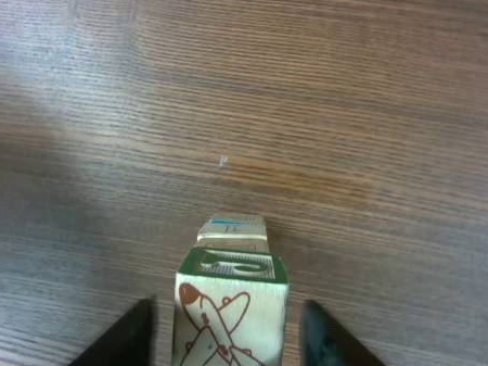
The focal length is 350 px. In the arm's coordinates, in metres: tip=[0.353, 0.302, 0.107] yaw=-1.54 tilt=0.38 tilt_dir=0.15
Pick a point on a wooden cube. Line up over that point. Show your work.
Wooden cube: pixel (233, 287)
Where the gripper would land: (228, 316)
Gap right in the image ≈ 0.002 m
Gap up in the image ≈ 0.009 m
Image right, in the arm's axes = (cos(yaw), sin(yaw)) = (cos(-1.54), sin(-1.54)) = (0.031, -1.000)
Image up, in the arm's axes = (-sin(yaw), cos(yaw)) = (1.000, 0.031)
Move = gap right · image right + gap up · image up = 0.002 · (0.031, -1.000) + 0.009 · (1.000, 0.031) = (0.009, -0.002) m
New position = tip + move = (0.353, 0.302) + (0.009, -0.002) = (0.362, 0.300) m
Length of the move = √(0.009² + (-0.002)²) = 0.009 m
Lined up already (within 0.02 m)? 0.009 < 0.02, so yes
